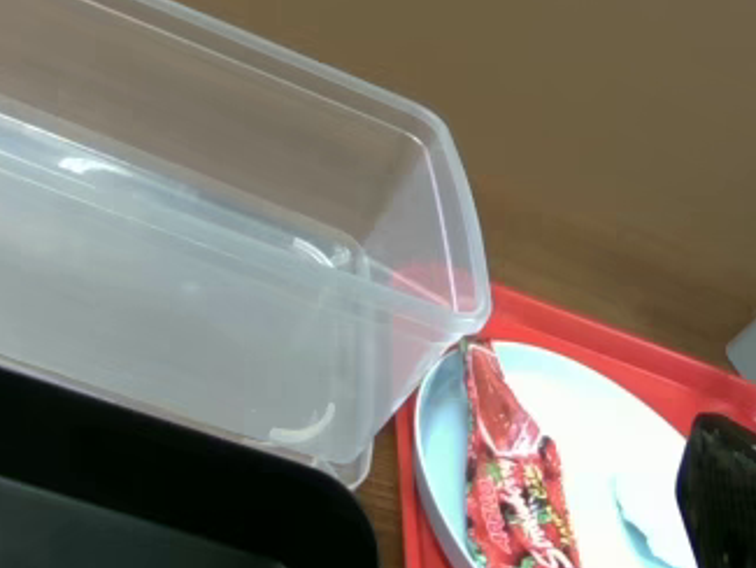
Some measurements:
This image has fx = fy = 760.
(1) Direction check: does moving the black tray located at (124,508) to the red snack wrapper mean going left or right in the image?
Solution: Right
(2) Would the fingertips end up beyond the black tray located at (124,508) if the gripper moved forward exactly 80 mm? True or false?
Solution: False
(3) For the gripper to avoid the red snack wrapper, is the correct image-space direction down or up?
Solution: Up
